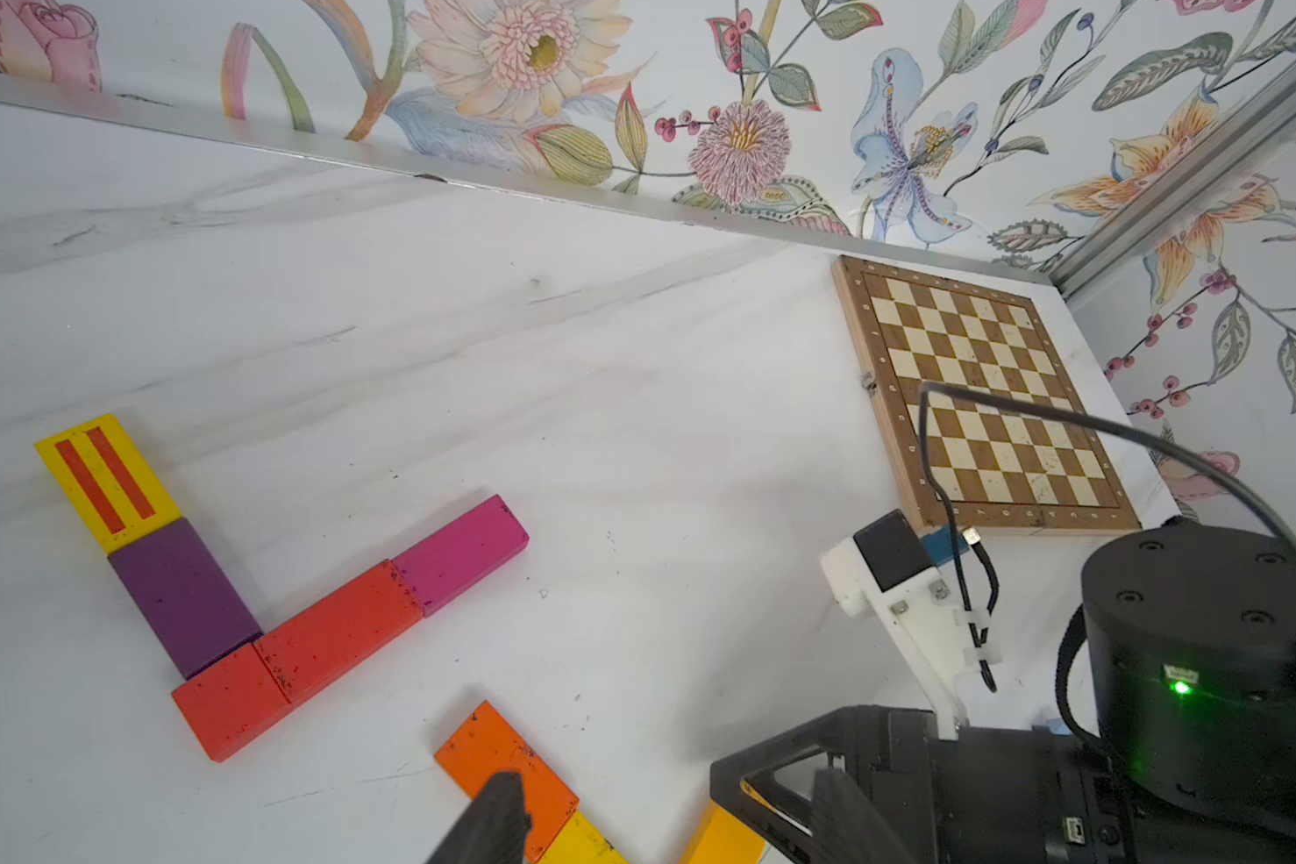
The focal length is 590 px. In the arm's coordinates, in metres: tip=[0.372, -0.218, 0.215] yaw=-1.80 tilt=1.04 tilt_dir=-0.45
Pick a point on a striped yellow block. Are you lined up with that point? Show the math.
Striped yellow block: pixel (102, 473)
Spot straight below the gripper: (505, 830)
Offset right in the picture ≈ -0.187 m
Offset up in the picture ≈ 0.122 m
Picture right, in the arm's axes = (cos(yaw), sin(yaw)) = (cos(-1.80), sin(-1.80)) = (-0.227, -0.974)
Picture up, in the arm's axes = (-sin(yaw), cos(yaw)) = (0.974, -0.227)
Move = offset right × picture right + offset up × picture up = -0.187 × (-0.227, -0.974) + 0.122 × (0.974, -0.227) = (0.161, 0.154) m
Target = tip + move = (0.372, -0.218) + (0.161, 0.154) = (0.533, -0.064) m
Distance to move = √(0.161² + 0.154²) = 0.223 m
Lined up (within 0.02 m)? 0.223 ≥ 0.02, so no
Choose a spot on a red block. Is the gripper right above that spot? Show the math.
Red block: pixel (359, 619)
Spot straight below the gripper: (505, 830)
Offset right in the picture ≈ -0.076 m
Offset up in the picture ≈ 0.075 m
Picture right, in the arm's axes = (cos(yaw), sin(yaw)) = (cos(-1.80), sin(-1.80)) = (-0.227, -0.974)
Picture up, in the arm's axes = (-sin(yaw), cos(yaw)) = (0.974, -0.227)
Move = offset right × picture right + offset up × picture up = -0.076 × (-0.227, -0.974) + 0.075 × (0.974, -0.227) = (0.090, 0.057) m
Target = tip + move = (0.372, -0.218) + (0.090, 0.057) = (0.462, -0.161) m
Distance to move = √(0.090² + 0.057²) = 0.107 m
Lined up (within 0.02 m)? 0.107 ≥ 0.02, so no
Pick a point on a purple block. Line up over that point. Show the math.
Purple block: pixel (166, 567)
Spot straight below the gripper: (505, 830)
Offset right in the picture ≈ -0.152 m
Offset up in the picture ≈ 0.087 m
Picture right, in the arm's axes = (cos(yaw), sin(yaw)) = (cos(-1.80), sin(-1.80)) = (-0.227, -0.974)
Picture up, in the arm's axes = (-sin(yaw), cos(yaw)) = (0.974, -0.227)
Move = offset right × picture right + offset up × picture up = -0.152 × (-0.227, -0.974) + 0.087 × (0.974, -0.227) = (0.119, 0.128) m
Target = tip + move = (0.372, -0.218) + (0.119, 0.128) = (0.491, -0.090) m
Distance to move = √(0.119² + 0.128²) = 0.175 m
Lined up to begin with (within 0.02 m)? 0.175 ≥ 0.02, so no
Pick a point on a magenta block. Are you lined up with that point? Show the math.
Magenta block: pixel (441, 567)
Spot straight below the gripper: (505, 830)
Offset right in the picture ≈ -0.046 m
Offset up in the picture ≈ 0.101 m
Picture right, in the arm's axes = (cos(yaw), sin(yaw)) = (cos(-1.80), sin(-1.80)) = (-0.227, -0.974)
Picture up, in the arm's axes = (-sin(yaw), cos(yaw)) = (0.974, -0.227)
Move = offset right × picture right + offset up × picture up = -0.046 × (-0.227, -0.974) + 0.101 × (0.974, -0.227) = (0.109, 0.022) m
Target = tip + move = (0.372, -0.218) + (0.109, 0.022) = (0.481, -0.196) m
Distance to move = √(0.109² + 0.022²) = 0.111 m
Lined up (within 0.02 m)? 0.111 ≥ 0.02, so no
